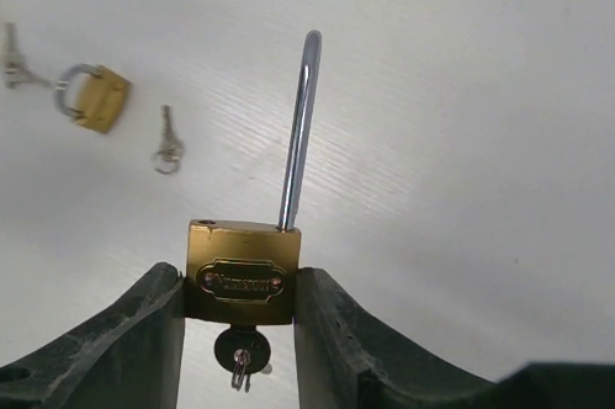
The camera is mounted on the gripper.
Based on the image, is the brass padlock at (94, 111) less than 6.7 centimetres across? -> Yes
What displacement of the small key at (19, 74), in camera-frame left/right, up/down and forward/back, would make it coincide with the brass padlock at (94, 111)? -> 6.2 centimetres right, then 3.2 centimetres down, then 4.3 centimetres back
